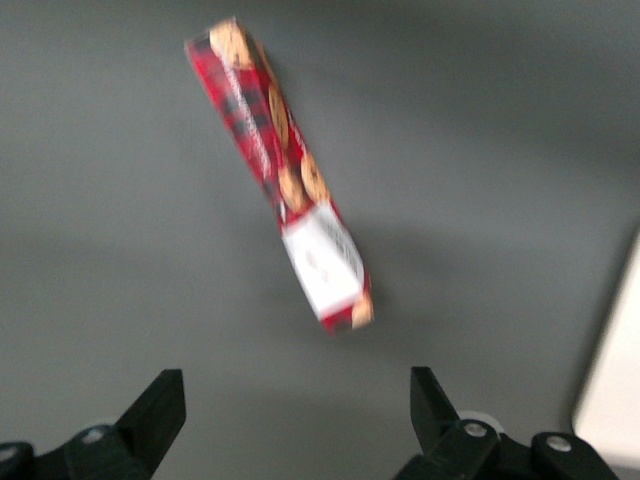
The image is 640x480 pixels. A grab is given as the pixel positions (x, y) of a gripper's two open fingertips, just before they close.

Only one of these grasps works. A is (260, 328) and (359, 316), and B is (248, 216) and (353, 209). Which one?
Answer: B

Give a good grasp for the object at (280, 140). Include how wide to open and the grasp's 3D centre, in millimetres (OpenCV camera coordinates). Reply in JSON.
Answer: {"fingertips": [[252, 207], [317, 159]], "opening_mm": 67, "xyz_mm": [-31, -50, 319]}

